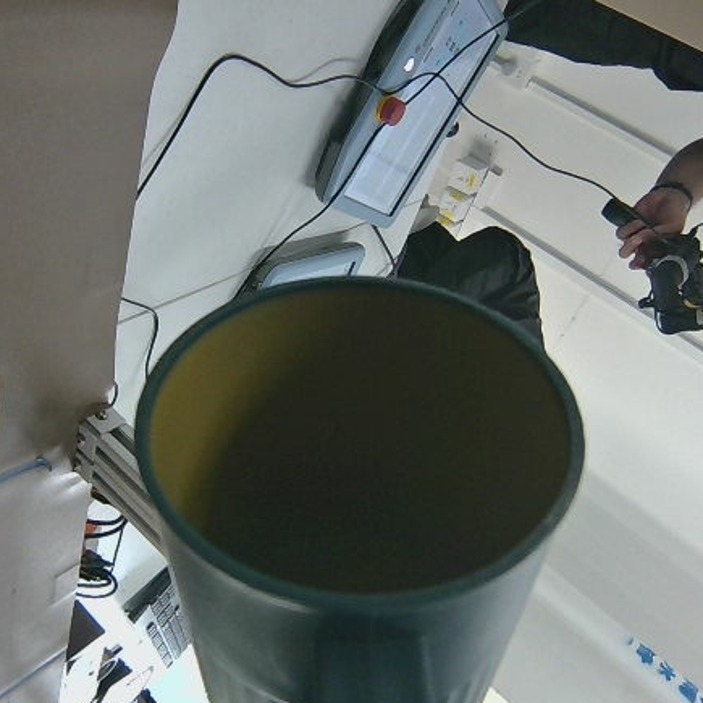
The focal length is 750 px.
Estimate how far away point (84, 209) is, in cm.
47.3
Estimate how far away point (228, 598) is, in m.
0.114
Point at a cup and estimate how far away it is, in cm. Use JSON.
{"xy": [364, 597], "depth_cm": 10.5}
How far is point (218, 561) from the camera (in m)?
0.111
